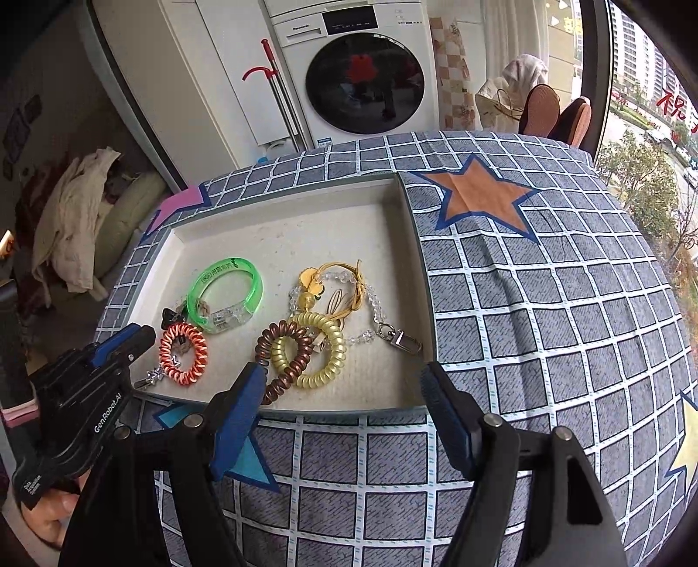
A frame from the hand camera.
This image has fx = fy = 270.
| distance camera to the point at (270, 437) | 164 millimeters |
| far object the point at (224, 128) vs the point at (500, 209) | the point at (224, 128) |
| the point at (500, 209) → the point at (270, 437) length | 291 millimeters |
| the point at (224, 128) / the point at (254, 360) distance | 990 millimeters |
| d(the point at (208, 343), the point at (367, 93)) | 1139 millimeters |
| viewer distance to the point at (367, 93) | 881 millimeters |
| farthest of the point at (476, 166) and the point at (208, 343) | the point at (476, 166) |
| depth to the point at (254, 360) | 196 millimeters |
